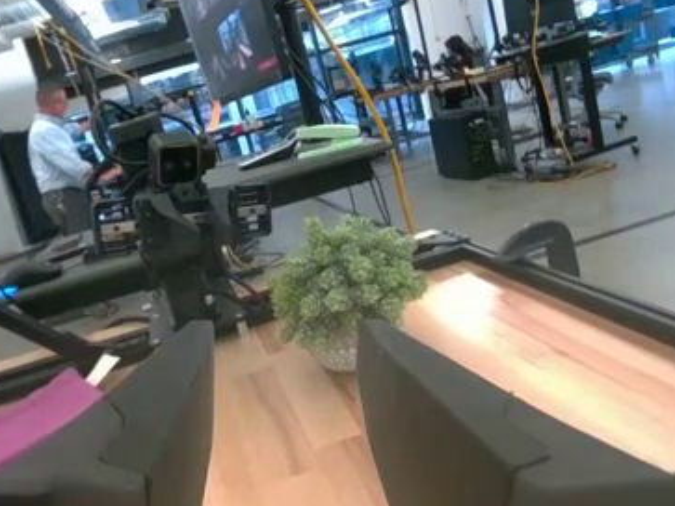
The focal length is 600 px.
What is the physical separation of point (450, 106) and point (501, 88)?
42.8 centimetres

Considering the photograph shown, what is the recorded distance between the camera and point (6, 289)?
3.228 ft

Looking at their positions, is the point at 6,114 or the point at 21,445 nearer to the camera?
the point at 21,445

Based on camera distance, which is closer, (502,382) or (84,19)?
(502,382)

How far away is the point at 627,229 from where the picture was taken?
3146 mm

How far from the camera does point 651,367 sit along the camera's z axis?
0.506 metres

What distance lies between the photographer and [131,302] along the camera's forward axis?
1.006 meters

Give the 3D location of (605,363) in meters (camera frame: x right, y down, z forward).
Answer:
(0.210, 0.088, 0.524)

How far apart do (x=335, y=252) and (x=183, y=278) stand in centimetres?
27.9

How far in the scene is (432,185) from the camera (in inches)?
200.31

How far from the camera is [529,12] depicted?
150.56 inches

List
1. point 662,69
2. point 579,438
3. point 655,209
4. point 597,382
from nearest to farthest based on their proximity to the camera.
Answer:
point 579,438 < point 597,382 < point 655,209 < point 662,69

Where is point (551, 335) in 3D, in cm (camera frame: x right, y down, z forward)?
(18.9, 7.4, 58.6)

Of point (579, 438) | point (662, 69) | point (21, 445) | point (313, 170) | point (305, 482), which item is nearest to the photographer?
point (579, 438)

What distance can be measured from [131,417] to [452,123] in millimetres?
4896

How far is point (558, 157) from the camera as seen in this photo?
14.259 feet

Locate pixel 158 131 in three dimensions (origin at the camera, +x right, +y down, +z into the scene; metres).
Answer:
(-0.199, -0.136, 0.651)

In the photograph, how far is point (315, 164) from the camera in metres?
1.048

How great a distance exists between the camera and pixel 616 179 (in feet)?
13.108

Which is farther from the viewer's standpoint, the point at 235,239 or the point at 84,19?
the point at 84,19

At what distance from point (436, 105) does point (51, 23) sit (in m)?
3.057

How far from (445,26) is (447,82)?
2.664ft

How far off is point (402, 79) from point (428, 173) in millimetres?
834
